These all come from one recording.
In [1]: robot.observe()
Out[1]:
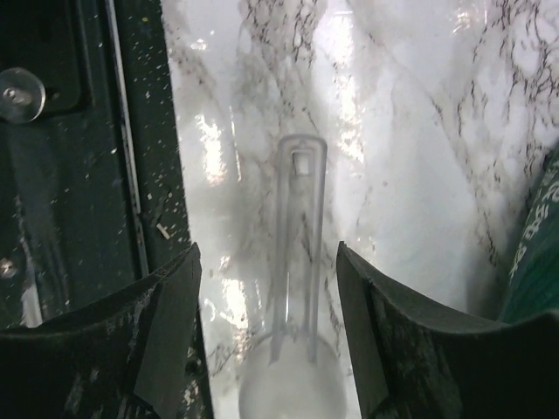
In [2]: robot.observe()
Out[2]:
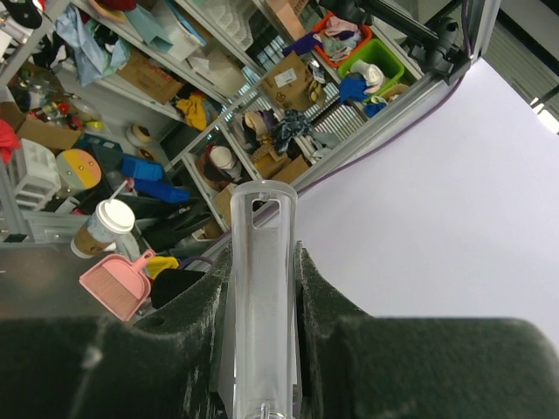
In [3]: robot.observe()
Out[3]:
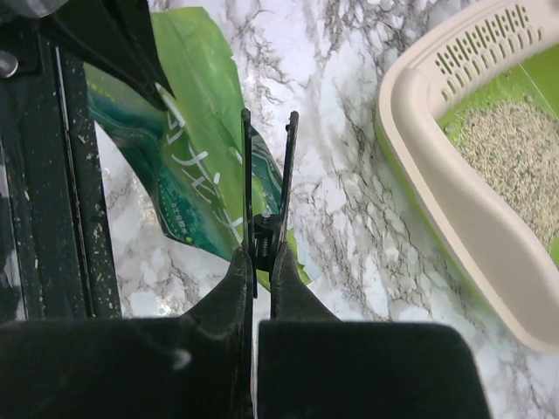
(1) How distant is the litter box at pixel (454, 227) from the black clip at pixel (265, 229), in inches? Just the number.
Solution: 10.5
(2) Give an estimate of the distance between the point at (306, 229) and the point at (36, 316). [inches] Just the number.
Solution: 12.3
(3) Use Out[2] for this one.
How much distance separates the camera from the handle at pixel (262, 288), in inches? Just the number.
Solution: 4.9
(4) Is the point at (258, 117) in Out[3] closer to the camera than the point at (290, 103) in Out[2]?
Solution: yes
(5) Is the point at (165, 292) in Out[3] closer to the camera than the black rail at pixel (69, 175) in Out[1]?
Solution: no
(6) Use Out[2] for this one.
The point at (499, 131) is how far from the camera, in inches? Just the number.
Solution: 24.1
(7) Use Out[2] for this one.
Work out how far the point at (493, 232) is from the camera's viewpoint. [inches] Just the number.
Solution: 23.5
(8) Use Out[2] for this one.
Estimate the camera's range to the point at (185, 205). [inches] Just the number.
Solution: 96.2
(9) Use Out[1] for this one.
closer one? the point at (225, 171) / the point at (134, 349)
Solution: point at (134, 349)
